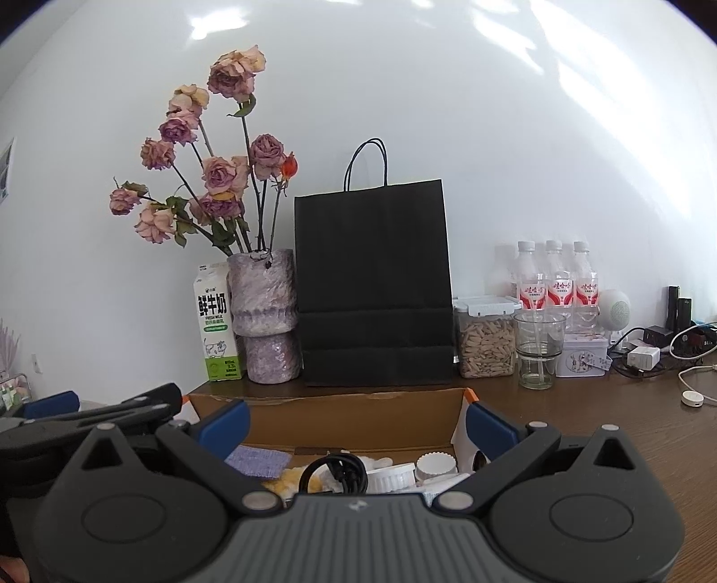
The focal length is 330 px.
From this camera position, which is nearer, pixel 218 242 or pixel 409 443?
pixel 409 443

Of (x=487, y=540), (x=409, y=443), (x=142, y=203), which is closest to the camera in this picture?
(x=487, y=540)

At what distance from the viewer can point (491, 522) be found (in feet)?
0.16

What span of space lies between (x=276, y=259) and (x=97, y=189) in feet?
2.35

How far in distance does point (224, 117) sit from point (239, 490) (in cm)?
79.3

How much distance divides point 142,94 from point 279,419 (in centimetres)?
95.3

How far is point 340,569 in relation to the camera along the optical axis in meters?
0.04

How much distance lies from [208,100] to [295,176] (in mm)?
239

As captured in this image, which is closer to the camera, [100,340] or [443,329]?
[443,329]

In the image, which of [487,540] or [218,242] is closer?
[487,540]

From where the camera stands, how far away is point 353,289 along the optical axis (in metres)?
0.53

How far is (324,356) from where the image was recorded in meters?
0.56

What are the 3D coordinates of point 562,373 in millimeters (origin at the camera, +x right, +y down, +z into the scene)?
(334, 82, 471)

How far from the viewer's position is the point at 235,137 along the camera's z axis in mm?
613

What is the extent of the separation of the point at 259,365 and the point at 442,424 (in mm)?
374

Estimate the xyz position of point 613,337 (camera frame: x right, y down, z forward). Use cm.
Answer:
(50.2, 2.7, 51.8)

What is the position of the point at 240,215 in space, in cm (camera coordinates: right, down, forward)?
(-19.2, -17.5, 49.5)

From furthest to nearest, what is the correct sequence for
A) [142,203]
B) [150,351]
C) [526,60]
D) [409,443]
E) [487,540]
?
[150,351] → [142,203] → [526,60] → [409,443] → [487,540]

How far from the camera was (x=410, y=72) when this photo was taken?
52.9 centimetres

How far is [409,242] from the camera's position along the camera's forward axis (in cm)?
50.0

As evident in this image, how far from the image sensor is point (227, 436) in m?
0.11

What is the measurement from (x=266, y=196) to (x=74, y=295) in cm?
80.6

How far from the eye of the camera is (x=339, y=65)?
0.55 metres
